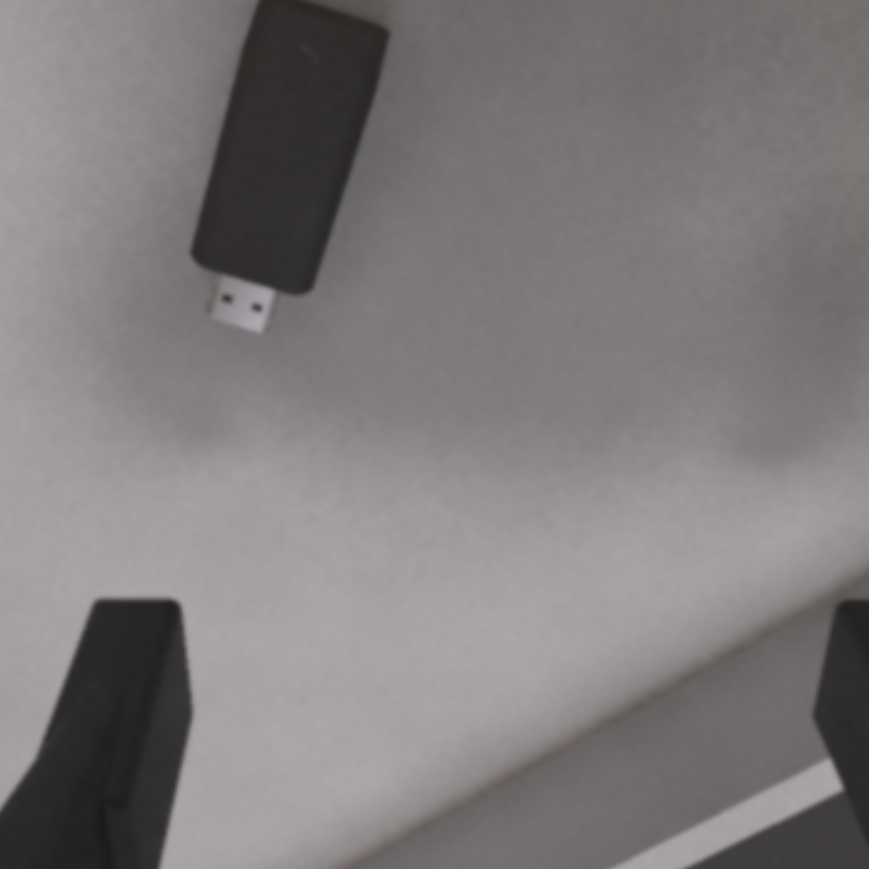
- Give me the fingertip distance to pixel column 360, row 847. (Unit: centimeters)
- Roughly 9 cm
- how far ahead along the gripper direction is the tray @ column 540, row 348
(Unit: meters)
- Roughly 0.04 m
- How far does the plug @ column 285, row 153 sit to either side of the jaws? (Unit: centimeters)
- 2 cm to the left
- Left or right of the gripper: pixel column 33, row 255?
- Left
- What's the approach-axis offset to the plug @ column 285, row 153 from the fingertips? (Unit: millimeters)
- Roughly 33 mm
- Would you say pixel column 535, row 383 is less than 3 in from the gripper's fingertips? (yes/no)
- Yes
